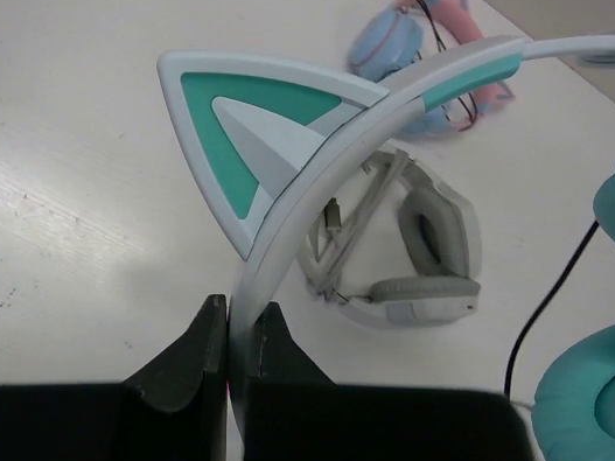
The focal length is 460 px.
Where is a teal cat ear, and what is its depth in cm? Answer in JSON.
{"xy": [252, 116], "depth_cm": 11.0}
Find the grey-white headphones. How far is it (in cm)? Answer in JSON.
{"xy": [439, 224], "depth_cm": 48.3}
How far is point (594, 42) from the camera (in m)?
0.11
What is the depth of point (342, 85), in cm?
10.6
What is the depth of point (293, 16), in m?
0.54
